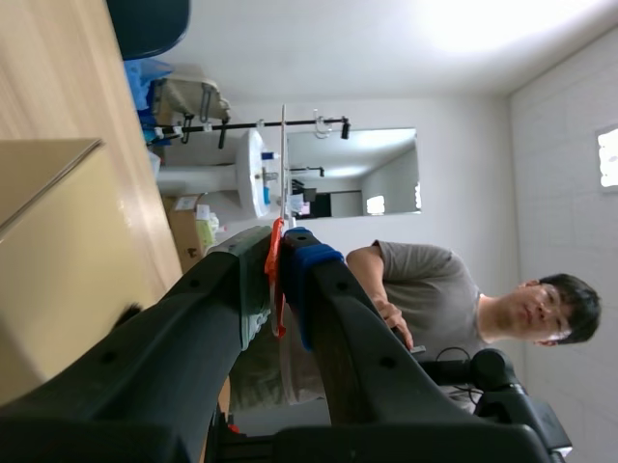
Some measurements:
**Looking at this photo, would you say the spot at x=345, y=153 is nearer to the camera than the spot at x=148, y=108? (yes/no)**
No.

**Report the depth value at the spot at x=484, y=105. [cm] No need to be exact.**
241

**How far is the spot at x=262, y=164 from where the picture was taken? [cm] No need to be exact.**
237

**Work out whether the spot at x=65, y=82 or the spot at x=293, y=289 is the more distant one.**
spot at x=65, y=82

